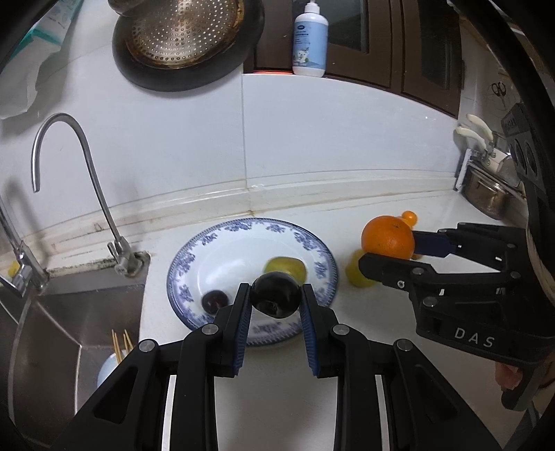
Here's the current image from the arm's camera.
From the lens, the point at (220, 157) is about 32.5cm away.
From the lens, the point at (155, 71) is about 18.7cm away.
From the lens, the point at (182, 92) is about 24.2cm away.
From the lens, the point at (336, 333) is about 7.6cm away.
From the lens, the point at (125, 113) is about 22.7cm away.
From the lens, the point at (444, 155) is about 46.6cm away.
